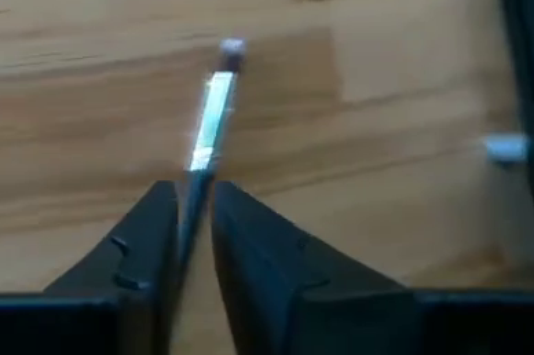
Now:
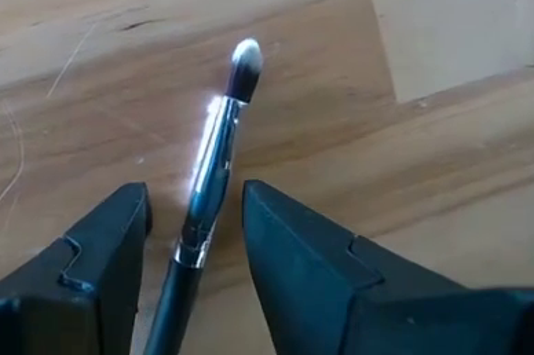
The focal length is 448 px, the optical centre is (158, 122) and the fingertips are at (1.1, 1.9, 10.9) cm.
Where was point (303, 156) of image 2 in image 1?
[282, 126]
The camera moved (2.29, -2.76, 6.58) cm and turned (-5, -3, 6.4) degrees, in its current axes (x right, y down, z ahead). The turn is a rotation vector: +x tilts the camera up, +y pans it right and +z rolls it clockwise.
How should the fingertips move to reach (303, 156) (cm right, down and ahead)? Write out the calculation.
Match in image 1: (282, 126)
Lens distortion: small
Corrected for the turn = (282, 126) rotated by (5, 3, -6.4) degrees = (306, 71)
Shift in y = 71 − 156 = -85 px
Pixels from centre = 71 − 122 = -51 px
Depth = (focal length × move down − pixels from centre × move ahead) / shift = (448 × (-2.76) − (-51) × 6.58) / (-85) = (-1236.48 − (-335.58)) / (-85) = -900.9 / (-85) = 10.6 cm
Right of the camera = (x − centre x) × depth / focal length = (303 − 158) × 10.6 / 448 = 3.4 cm
Down from the camera = (y − centre y) × depth / focal length = (156 − 122) × 10.6 / 448 = 0.8 cm
From the fingertips = (right, down, depth) − fingertips = (3.4, 0.8, 10.6) − (1.1, 1.9, 10.9) = (2.3, -1.1, -0.3) cm
Is that point where the fingertips would close? maybe
